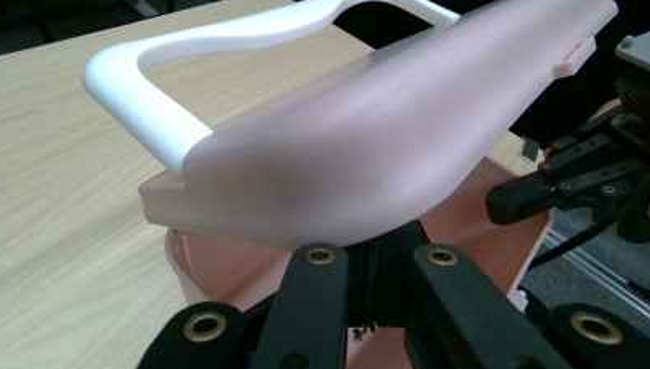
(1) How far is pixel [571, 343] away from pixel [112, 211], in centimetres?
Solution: I get 35.3 cm.
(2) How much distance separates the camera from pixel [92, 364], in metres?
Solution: It's 0.246 m away.
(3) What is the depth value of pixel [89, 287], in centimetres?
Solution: About 27.7 cm from the camera.
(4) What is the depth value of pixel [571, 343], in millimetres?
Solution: It's about 53 mm away.
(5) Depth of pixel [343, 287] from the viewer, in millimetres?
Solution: 64 mm.
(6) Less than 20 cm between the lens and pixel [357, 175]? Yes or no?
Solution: Yes
